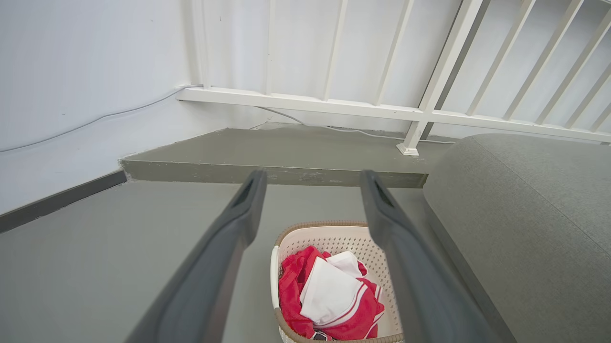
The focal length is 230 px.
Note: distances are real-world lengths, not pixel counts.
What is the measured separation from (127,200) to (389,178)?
2.806 feet

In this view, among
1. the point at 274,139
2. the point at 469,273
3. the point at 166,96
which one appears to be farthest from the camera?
the point at 274,139

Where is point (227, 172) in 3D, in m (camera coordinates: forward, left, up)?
(0.758, 0.250, -0.031)

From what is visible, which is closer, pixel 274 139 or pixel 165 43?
pixel 165 43

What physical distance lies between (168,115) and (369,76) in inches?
32.08

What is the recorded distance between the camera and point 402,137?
109.1 cm

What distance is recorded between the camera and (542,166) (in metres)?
0.456

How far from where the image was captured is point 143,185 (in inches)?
28.28

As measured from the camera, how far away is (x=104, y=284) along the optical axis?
471 mm

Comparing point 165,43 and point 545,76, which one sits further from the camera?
point 545,76

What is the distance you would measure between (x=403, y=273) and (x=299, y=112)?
101.4 cm

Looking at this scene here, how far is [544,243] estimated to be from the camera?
1.230 ft

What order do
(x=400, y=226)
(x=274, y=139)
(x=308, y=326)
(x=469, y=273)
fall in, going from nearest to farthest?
(x=400, y=226), (x=308, y=326), (x=469, y=273), (x=274, y=139)

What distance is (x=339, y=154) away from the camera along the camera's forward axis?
0.889 metres

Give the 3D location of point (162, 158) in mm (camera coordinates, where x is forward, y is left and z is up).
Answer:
(720, 447, 14)

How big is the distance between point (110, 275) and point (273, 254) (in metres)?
0.385

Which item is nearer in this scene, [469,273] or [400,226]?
[400,226]

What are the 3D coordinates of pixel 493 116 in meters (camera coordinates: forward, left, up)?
(1.014, -0.854, 0.211)

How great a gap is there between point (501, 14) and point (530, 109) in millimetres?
428

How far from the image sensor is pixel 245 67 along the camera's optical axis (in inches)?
34.44

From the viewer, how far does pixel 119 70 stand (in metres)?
0.575

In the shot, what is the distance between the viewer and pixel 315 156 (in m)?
0.855

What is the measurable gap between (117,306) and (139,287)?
0.049m
